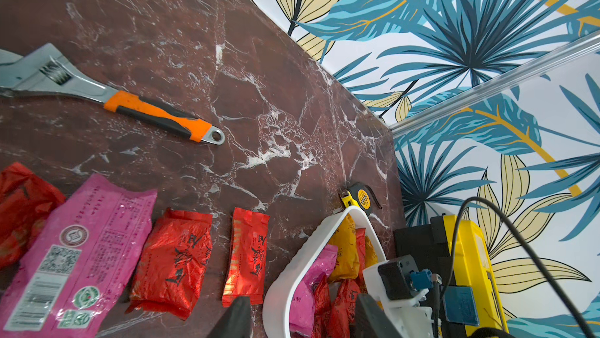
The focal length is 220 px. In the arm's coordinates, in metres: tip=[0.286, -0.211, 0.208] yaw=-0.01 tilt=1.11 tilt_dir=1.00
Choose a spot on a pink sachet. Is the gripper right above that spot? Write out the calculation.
Pink sachet: at (78, 263)
Spot straight below the gripper: (171, 290)
Gap right in the image ≈ -0.064 m
Gap up in the image ≈ 0.019 m
Image right, in the arm's axes = (cos(yaw), sin(yaw)) = (cos(-0.01), sin(-0.01)) = (1.000, -0.010)
Image up, in the arm's axes = (-sin(yaw), cos(yaw)) = (0.010, 1.000)
Move = gap right × image right + gap up × image up = -0.064 × (1.000, -0.010) + 0.019 × (0.010, 1.000) = (-0.064, 0.020) m
Target = tip + move = (0.286, -0.211) + (-0.064, 0.020) = (0.222, -0.191) m
Distance to move = √((-0.064)² + 0.020²) = 0.067 m
Lined up (within 0.02 m)? 0.067 ≥ 0.02, so no
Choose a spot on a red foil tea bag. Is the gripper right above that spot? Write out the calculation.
Red foil tea bag: at (247, 267)
Spot straight below the gripper: (171, 290)
Gap right in the image ≈ 0.090 m
Gap up in the image ≈ 0.020 m
Image right, in the arm's axes = (cos(yaw), sin(yaw)) = (cos(-0.01), sin(-0.01)) = (1.000, -0.010)
Image up, in the arm's axes = (-sin(yaw), cos(yaw)) = (0.010, 1.000)
Move = gap right × image right + gap up × image up = 0.090 × (1.000, -0.010) + 0.020 × (0.010, 1.000) = (0.090, 0.019) m
Target = tip + move = (0.286, -0.211) + (0.090, 0.019) = (0.376, -0.192) m
Distance to move = √(0.090² + 0.019²) = 0.092 m
Lined up (within 0.02 m)? 0.092 ≥ 0.02, so no
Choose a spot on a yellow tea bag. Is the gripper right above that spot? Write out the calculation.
Yellow tea bag: at (343, 239)
Spot straight below the gripper: (171, 290)
Gap right in the image ≈ 0.226 m
Gap up in the image ≈ 0.060 m
Image right, in the arm's axes = (cos(yaw), sin(yaw)) = (cos(-0.01), sin(-0.01)) = (1.000, -0.010)
Image up, in the arm's axes = (-sin(yaw), cos(yaw)) = (0.010, 1.000)
Move = gap right × image right + gap up × image up = 0.226 × (1.000, -0.010) + 0.060 × (0.010, 1.000) = (0.227, 0.058) m
Target = tip + move = (0.286, -0.211) + (0.227, 0.058) = (0.513, -0.153) m
Distance to move = √(0.227² + 0.058²) = 0.234 m
Lined up (within 0.02 m)? 0.234 ≥ 0.02, so no
